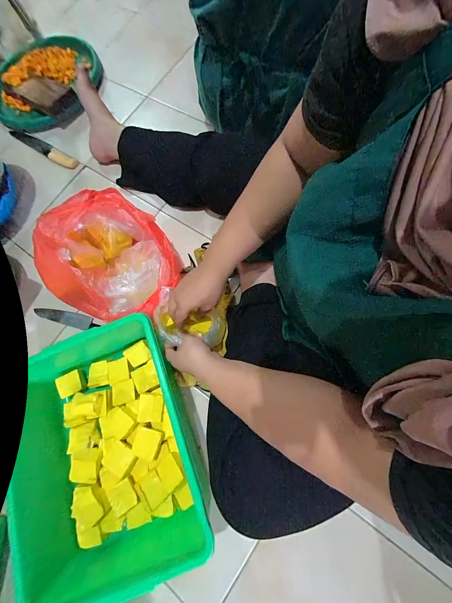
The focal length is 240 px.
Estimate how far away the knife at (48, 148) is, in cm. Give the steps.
Opposite edges: (10, 130), (76, 168)
Real size across the line of sight: about 22.9 cm
Size in the image = sqrt((76 - 10)^2 + (168 - 130)^2) = 76 px
Depth = focal length * real size / size in the image = 240 * 22.9 / 76 = 72.3 cm
